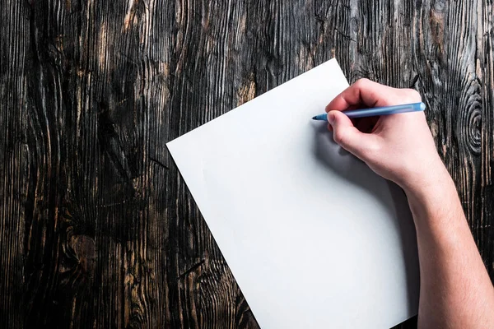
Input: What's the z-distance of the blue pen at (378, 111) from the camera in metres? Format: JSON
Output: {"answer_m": 0.643}
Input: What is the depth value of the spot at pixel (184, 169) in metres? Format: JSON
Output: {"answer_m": 0.703}
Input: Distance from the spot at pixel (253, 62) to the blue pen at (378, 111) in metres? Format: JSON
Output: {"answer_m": 0.167}
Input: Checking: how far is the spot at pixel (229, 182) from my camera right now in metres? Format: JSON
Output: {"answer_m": 0.699}
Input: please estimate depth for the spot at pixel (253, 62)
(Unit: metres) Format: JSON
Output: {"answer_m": 0.708}
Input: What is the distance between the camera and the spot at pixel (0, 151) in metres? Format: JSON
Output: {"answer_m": 0.712}
